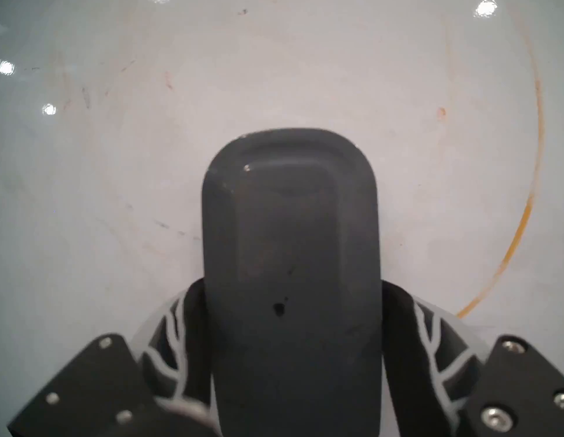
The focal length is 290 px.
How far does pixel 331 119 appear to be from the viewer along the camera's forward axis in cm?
10.8

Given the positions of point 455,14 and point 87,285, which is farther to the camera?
point 87,285

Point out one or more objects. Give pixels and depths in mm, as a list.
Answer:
- board (62, 174): 126 mm
- eraser (290, 275): 90 mm

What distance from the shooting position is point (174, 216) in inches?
4.66

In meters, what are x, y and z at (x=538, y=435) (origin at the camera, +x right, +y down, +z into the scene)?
(0.046, 0.040, 0.036)

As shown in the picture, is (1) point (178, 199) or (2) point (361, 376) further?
(1) point (178, 199)

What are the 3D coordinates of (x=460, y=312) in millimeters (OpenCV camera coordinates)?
(71, 38, 103)

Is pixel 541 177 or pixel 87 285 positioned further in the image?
pixel 87 285

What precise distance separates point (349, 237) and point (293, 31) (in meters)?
0.09

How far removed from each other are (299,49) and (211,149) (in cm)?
5.3

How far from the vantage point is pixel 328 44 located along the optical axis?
0.354ft

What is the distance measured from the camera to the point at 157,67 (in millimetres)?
118

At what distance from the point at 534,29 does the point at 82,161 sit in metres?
0.21

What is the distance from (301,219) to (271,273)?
2.0 cm

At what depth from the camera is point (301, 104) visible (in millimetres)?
110

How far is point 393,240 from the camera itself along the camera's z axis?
0.11 m

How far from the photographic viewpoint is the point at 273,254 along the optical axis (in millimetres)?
91

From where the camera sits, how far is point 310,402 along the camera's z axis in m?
0.09
